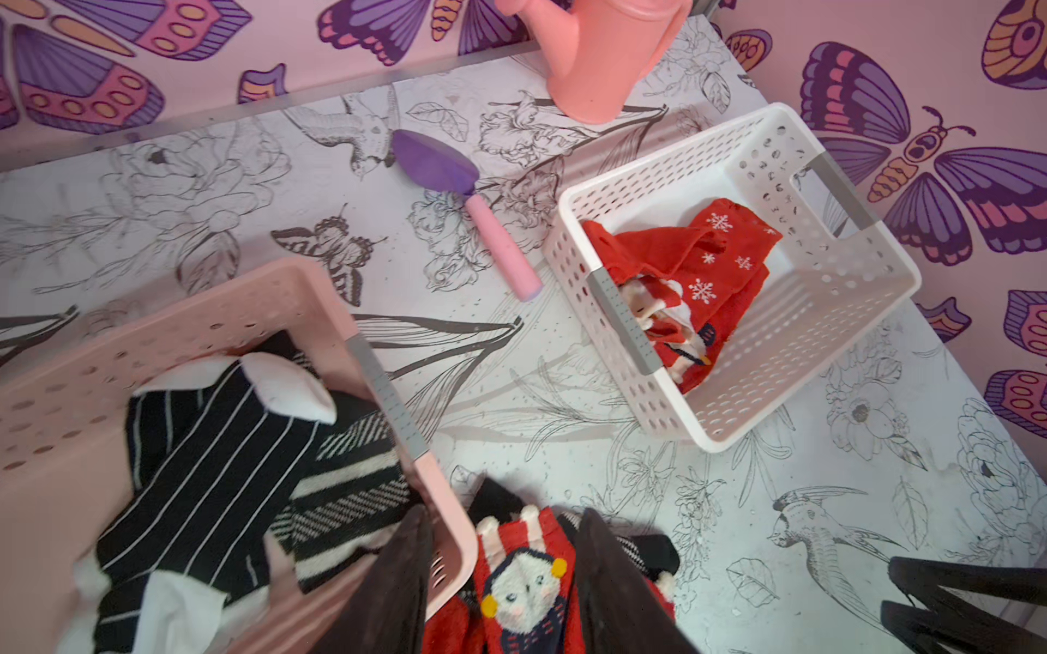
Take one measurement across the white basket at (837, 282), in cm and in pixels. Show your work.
Real size ≈ 29.4 cm
Opposite edges: (600, 354), (838, 168)
Size in pixels = √((838 - 600)² + (354 - 168)²) = 302 px
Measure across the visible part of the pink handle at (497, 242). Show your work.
Real size ≈ 10.3 cm
Opposite edges: (468, 198), (534, 297)
Size in pixels = √((534 - 468)² + (297 - 198)²) = 119 px
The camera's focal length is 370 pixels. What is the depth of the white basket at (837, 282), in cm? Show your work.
Distance = focal length · real size / size in pixels = 370 · 29.4 / 302 = 36.0 cm
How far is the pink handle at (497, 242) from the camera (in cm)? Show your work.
Distance = focal length · real size / size in pixels = 370 · 10.3 / 119 = 32.0 cm
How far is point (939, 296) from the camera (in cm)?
45.2
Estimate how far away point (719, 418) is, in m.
0.287
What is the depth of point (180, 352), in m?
0.237
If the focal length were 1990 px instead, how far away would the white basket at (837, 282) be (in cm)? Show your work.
Distance = focal length · real size / size in pixels = 1990 · 29.4 / 302 = 193.7 cm
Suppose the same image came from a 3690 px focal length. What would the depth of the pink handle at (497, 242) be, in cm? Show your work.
Distance = focal length · real size / size in pixels = 3690 · 10.3 / 119 = 319.4 cm
